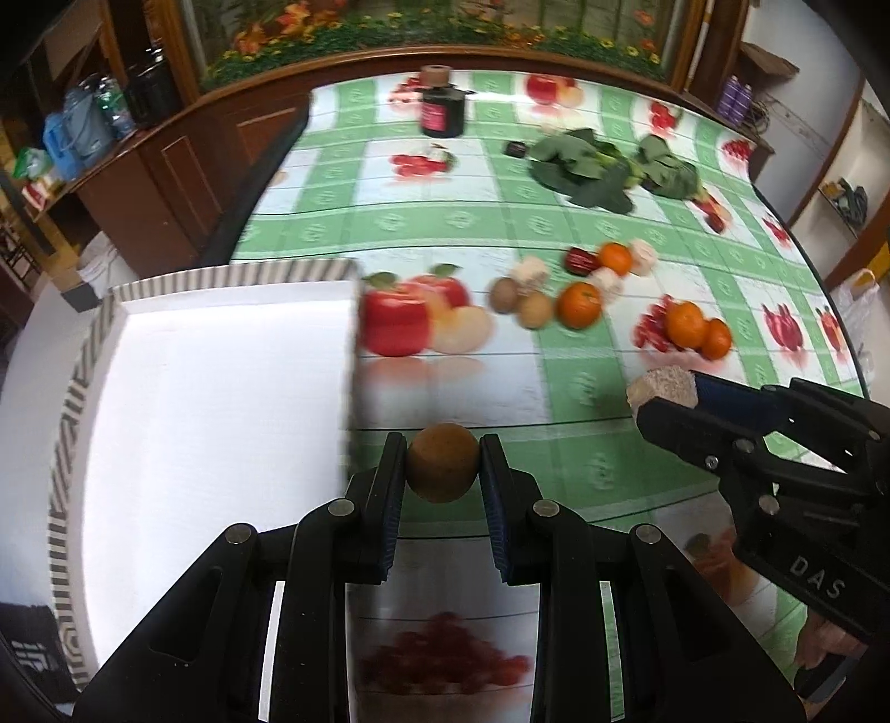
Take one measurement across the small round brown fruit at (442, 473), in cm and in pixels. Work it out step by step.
True size ≈ 2.8 cm
Edges: (442, 423), (442, 503)
Size in the image = 503 - 423 = 80 px
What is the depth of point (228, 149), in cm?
89.2
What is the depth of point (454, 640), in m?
0.134
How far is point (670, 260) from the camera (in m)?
0.259
